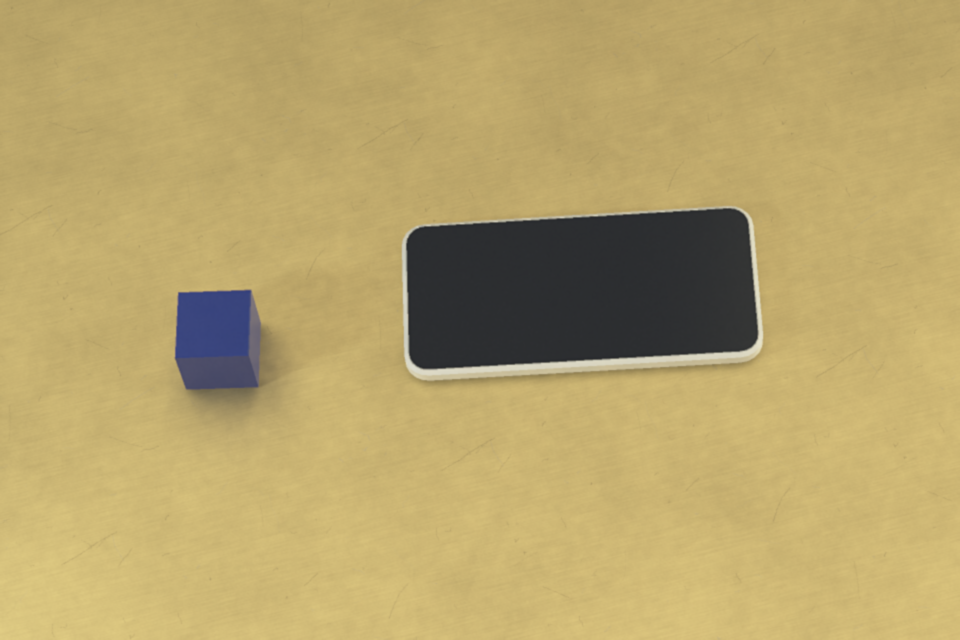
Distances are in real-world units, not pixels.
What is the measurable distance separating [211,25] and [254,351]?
18.3 cm

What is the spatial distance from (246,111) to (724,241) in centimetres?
23.0

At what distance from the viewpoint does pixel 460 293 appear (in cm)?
122.1

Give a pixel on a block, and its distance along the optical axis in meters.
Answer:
(218, 339), 1.192 meters

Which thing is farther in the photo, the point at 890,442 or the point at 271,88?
the point at 271,88

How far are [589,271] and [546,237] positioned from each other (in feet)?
0.084

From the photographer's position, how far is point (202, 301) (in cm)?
120.1

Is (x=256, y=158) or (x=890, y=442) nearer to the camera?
(x=890, y=442)

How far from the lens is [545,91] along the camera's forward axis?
4.186ft

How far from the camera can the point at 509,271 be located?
1.225 meters

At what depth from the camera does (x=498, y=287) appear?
1.221 metres

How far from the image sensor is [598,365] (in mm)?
1203

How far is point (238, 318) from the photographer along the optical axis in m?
1.196

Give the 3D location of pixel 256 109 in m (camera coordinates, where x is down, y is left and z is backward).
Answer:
(-0.097, 0.103, -1.281)

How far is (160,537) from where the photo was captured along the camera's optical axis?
3.891 ft

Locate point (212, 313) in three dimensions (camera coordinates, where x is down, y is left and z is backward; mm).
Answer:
(-3, 115, -1198)

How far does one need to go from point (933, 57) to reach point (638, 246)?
16.8 centimetres
